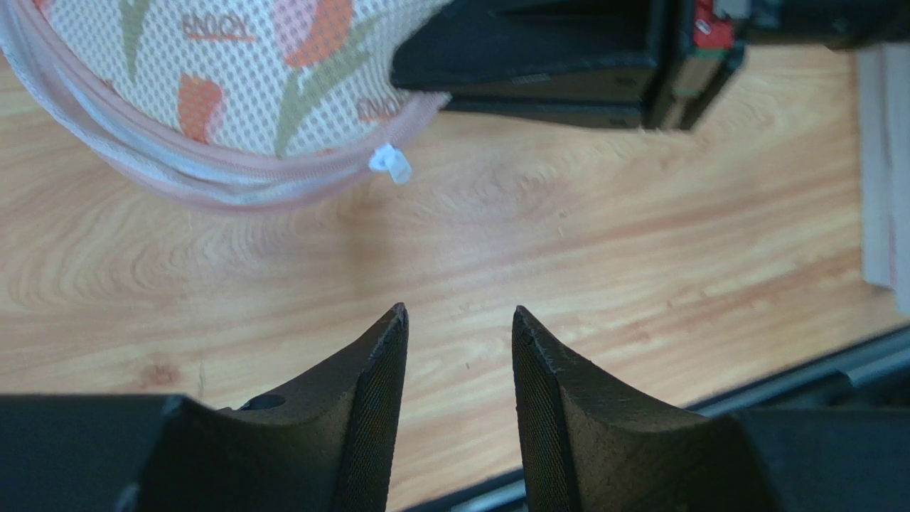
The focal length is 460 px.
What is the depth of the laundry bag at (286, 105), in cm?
15.9
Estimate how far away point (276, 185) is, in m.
0.166
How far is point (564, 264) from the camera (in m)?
0.257
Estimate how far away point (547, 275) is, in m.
0.256
